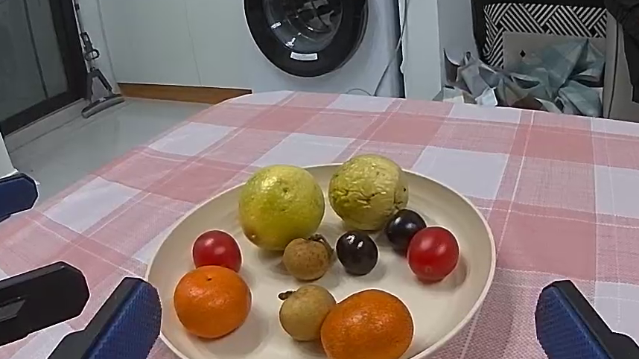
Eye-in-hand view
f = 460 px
[request] If a robot mixed up left and right and fetched what it thought was the right one of the small brownish-green fruit at <304, 307> and the small red tomato at <432, 257> in this image, which would it bring, the small red tomato at <432, 257> or the small brownish-green fruit at <304, 307>?
[reply] the small brownish-green fruit
[request] Which side of the frame, left or right, would you cut away to lose the small red tomato at <432, 257> while keeping the small brownish-green fruit at <304, 307>?
[reply] right
